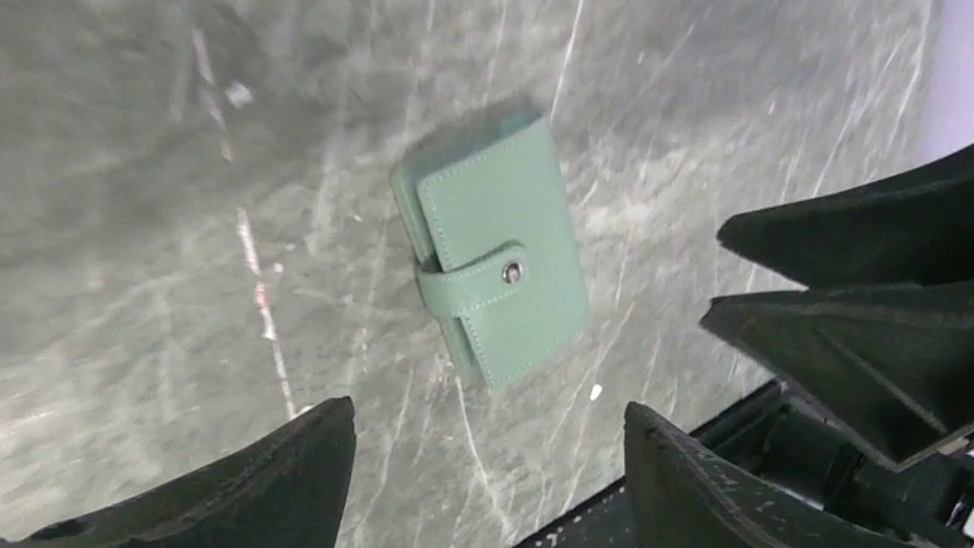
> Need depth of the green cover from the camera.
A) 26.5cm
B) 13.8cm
A
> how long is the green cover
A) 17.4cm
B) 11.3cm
B
